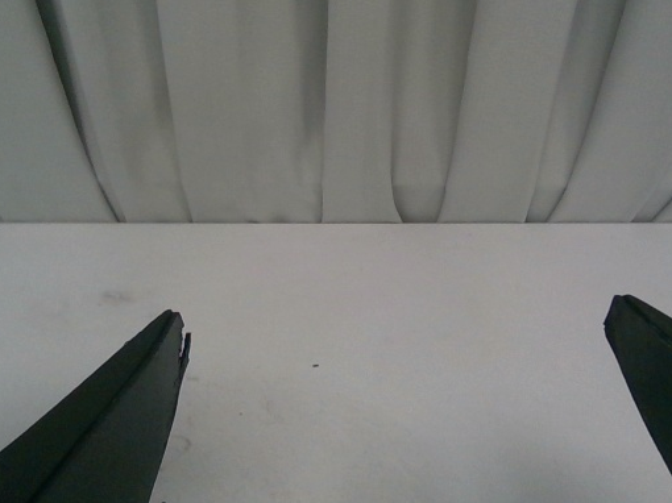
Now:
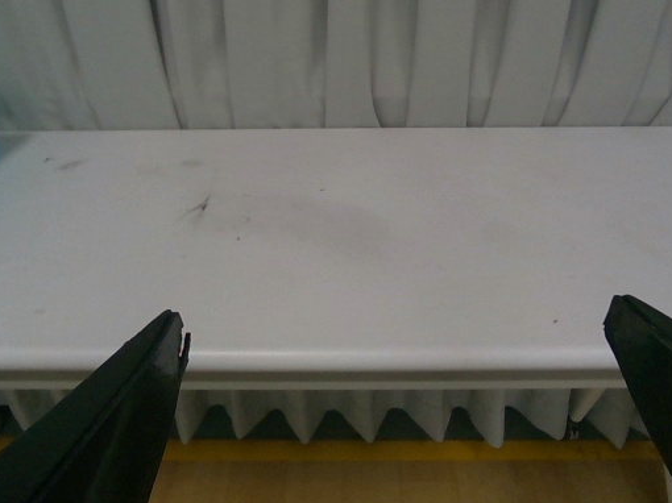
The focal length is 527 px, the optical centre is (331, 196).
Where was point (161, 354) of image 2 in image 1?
on the gripper
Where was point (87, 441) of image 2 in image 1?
on the gripper
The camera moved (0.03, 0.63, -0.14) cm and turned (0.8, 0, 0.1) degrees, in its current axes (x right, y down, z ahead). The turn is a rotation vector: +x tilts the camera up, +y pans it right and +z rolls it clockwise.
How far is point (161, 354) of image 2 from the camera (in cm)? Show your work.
In image 1: it moves with the camera, so can't triangulate
Depth ≈ 8.9 cm
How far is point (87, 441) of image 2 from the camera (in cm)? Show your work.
In image 1: it moves with the camera, so can't triangulate
Depth ≈ 7.0 cm
